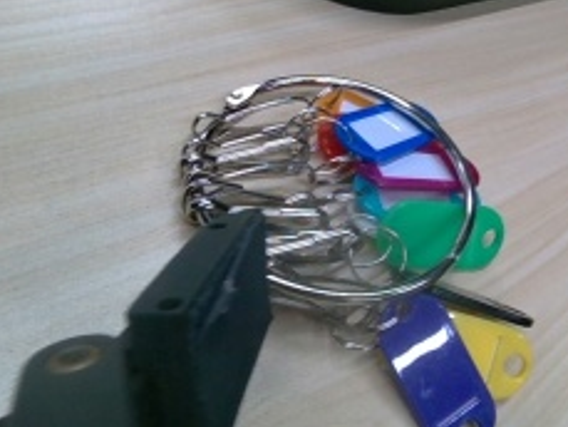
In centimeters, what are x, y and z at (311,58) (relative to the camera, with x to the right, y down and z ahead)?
(1.1, -5.7, 20.0)

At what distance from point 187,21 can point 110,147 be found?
59 mm

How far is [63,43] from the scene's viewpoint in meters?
0.172

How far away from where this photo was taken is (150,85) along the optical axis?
0.173m

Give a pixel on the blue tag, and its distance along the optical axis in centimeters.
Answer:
[440,368], 14.1 centimeters

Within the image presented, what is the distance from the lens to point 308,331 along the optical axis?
0.490 feet

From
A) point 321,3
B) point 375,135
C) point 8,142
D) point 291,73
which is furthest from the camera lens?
point 321,3

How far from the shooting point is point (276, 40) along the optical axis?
19.9cm

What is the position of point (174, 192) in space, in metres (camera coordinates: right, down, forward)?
(-0.030, -0.006, 0.158)

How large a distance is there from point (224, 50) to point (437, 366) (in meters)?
0.124

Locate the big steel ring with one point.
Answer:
[445,157]

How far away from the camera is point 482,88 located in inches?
8.77

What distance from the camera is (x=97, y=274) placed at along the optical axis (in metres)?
0.142

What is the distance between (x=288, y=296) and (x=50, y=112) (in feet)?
0.270

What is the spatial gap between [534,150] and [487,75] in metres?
0.040

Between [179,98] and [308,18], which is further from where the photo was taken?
[308,18]

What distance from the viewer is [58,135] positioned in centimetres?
15.7

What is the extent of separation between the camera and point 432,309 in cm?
14.5

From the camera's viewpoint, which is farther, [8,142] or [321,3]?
[321,3]
